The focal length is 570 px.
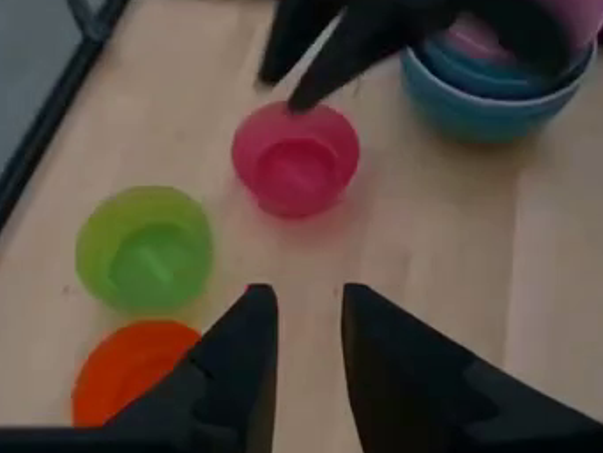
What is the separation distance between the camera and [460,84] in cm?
50.9

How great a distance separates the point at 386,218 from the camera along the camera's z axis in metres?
0.545

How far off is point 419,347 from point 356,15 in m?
0.208

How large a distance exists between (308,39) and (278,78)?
0.97 inches

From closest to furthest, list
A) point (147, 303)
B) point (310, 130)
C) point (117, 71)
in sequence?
1. point (147, 303)
2. point (310, 130)
3. point (117, 71)

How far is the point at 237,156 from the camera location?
53.5cm

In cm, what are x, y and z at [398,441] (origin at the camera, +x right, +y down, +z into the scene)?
(1.3, 2.9, 7.8)

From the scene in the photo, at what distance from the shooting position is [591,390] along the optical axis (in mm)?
471

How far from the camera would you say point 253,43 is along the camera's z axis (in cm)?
65.5

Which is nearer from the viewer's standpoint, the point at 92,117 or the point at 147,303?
the point at 147,303

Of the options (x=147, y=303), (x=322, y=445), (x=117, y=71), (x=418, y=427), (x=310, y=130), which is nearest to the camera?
(x=418, y=427)

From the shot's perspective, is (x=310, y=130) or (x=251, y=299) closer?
(x=251, y=299)

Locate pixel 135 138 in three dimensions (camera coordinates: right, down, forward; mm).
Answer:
(-176, -92, 590)

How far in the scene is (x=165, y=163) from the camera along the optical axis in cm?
57.6

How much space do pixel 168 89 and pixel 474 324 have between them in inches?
15.58

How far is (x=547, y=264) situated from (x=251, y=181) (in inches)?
10.89

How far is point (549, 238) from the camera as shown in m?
0.534

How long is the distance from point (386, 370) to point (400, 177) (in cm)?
49.6

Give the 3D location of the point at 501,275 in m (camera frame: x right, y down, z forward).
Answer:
(0.174, 0.043, 0.517)

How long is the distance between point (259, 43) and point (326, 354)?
14.48 inches

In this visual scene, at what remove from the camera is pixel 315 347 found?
19.16 inches

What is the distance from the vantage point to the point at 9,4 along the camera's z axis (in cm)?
174.5

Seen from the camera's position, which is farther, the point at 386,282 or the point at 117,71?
the point at 117,71
